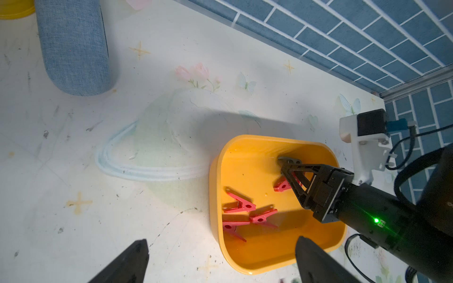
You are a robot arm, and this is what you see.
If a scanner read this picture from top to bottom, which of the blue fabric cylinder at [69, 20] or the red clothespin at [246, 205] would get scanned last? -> The red clothespin
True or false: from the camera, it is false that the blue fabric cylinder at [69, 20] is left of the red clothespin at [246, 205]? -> False
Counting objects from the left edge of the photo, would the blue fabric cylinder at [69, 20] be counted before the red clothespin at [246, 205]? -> Yes
